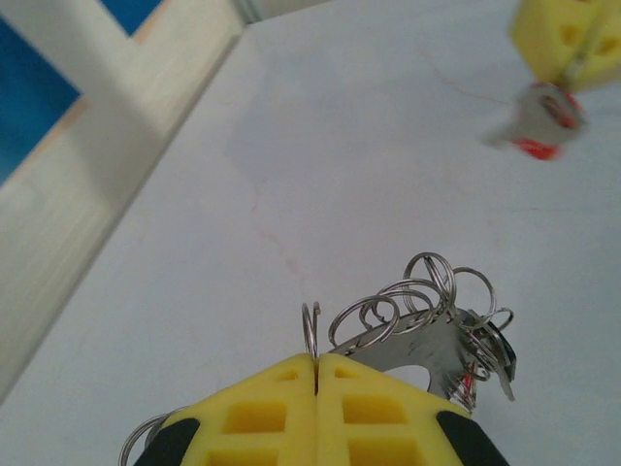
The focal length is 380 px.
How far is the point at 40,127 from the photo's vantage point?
1.577 feet

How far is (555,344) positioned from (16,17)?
64.6 centimetres

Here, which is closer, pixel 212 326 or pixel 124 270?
pixel 212 326

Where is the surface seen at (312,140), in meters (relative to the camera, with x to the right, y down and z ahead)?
(0.002, -0.112, 0.463)

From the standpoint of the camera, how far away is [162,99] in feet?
2.082

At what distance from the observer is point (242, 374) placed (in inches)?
12.67

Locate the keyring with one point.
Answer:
(427,330)

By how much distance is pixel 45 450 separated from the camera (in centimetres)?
36.4

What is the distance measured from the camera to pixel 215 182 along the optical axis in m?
0.496

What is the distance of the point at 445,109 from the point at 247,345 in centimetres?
30.8

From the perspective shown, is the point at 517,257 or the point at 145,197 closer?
the point at 517,257

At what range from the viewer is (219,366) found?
1.102 ft

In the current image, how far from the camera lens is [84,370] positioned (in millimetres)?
403

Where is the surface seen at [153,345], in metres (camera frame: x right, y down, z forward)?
(-0.158, 0.113, 0.382)

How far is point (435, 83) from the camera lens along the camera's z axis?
1.403 feet

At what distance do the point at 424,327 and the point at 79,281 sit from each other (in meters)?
0.524

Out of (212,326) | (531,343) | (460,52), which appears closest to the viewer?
(531,343)

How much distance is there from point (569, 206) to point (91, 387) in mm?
466
